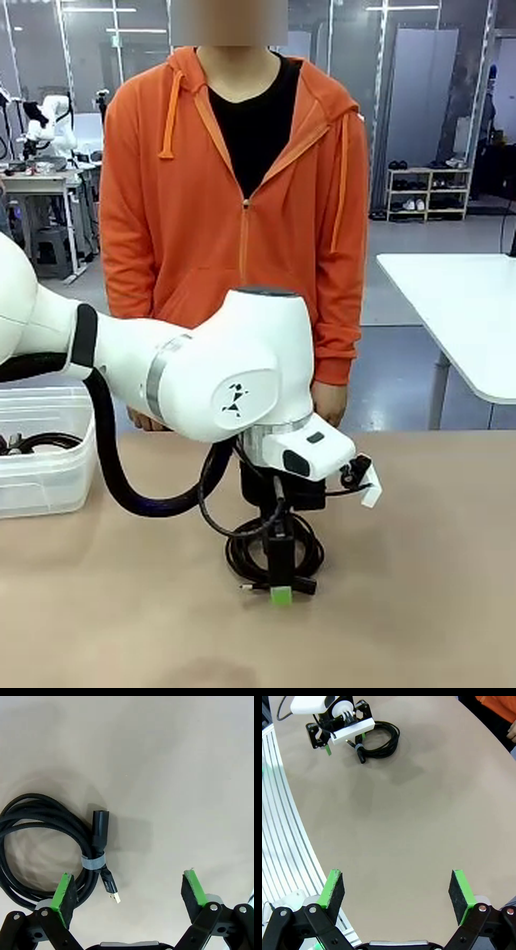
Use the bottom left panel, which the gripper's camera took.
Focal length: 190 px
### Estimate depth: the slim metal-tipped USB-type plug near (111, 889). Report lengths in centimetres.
17.9 cm.

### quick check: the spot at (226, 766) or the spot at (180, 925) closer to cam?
The spot at (226, 766).

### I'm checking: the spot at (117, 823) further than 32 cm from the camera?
No.

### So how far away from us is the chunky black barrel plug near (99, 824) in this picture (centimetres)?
15.8 cm.

